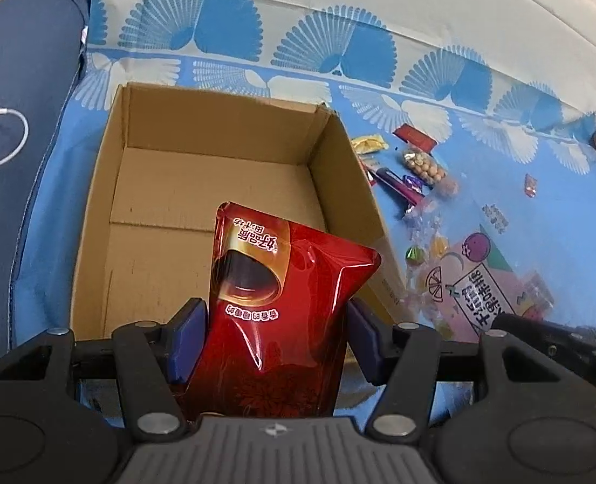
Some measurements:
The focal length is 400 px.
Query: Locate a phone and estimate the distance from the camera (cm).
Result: No phone in view
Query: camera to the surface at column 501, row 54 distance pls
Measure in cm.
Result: Around 80.7 cm
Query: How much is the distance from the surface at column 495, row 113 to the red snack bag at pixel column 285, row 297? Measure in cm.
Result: Around 99.6 cm
